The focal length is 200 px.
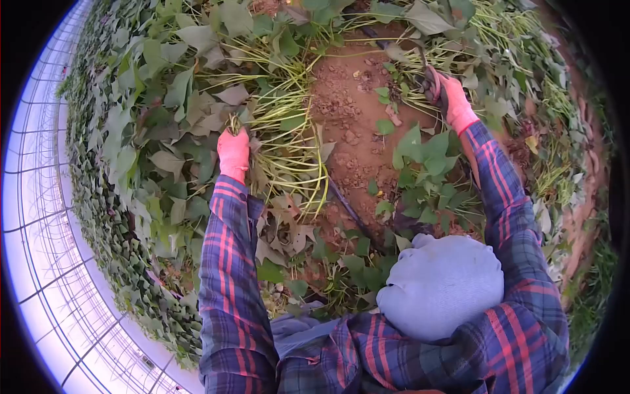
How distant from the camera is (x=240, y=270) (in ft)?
0.899

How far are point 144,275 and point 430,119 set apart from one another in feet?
5.207

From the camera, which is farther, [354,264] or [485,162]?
[354,264]

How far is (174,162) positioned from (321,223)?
0.416 m

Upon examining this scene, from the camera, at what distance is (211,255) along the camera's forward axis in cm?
26.5

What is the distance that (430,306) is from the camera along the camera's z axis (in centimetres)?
13.6

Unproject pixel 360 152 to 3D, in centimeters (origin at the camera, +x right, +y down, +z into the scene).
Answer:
(12.0, -13.6, 51.4)

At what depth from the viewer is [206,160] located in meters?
0.413

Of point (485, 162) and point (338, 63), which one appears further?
point (338, 63)

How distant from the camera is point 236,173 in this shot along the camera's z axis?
348 millimetres

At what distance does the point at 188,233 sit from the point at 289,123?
0.373m

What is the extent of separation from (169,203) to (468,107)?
0.656 metres

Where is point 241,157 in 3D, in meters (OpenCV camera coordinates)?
(-0.139, -0.088, 0.359)

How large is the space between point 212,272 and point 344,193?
1.372ft

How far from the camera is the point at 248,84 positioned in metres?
0.422

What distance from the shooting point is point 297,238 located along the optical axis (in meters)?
0.528

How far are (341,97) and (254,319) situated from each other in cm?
51.3

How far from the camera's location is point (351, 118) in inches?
19.66

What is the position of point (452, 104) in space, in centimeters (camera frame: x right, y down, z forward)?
(25.7, -18.7, 28.1)

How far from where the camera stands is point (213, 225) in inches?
11.76
